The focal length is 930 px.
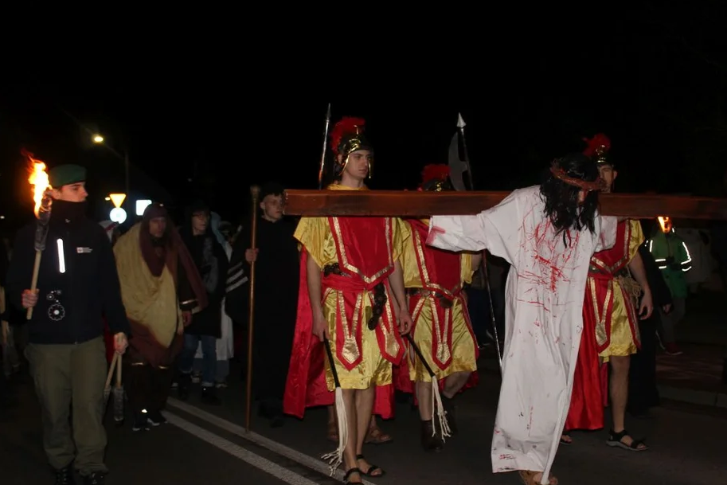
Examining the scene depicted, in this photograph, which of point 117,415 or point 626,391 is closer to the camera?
point 626,391

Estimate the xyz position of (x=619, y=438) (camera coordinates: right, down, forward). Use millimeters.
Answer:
(1796, 1376, 6491)

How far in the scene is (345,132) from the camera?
19.0 feet

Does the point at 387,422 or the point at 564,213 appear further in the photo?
the point at 387,422

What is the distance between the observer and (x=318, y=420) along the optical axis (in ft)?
26.4

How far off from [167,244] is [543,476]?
403 cm

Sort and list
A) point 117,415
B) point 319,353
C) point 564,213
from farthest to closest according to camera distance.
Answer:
point 117,415 → point 319,353 → point 564,213

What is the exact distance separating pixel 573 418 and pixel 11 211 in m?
56.2

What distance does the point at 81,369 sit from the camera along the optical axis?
5.37 meters

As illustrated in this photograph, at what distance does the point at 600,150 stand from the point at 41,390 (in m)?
4.07

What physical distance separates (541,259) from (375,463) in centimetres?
199

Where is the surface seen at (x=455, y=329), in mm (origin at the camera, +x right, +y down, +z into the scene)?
(672, 631, 6728)

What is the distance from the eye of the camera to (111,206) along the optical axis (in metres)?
25.7

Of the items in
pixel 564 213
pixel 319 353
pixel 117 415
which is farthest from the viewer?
pixel 117 415

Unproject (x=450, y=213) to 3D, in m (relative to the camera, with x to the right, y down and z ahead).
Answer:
(0.51, -0.17, 5.44)

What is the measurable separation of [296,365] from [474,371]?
1.47m

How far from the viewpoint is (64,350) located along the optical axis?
536 centimetres

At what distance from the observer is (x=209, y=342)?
942 centimetres

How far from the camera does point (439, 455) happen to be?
21.4 feet

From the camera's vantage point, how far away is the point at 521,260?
17.4ft

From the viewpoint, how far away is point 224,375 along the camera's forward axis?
9.83 m

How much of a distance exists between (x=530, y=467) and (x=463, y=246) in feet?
4.37

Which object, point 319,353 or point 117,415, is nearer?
point 319,353
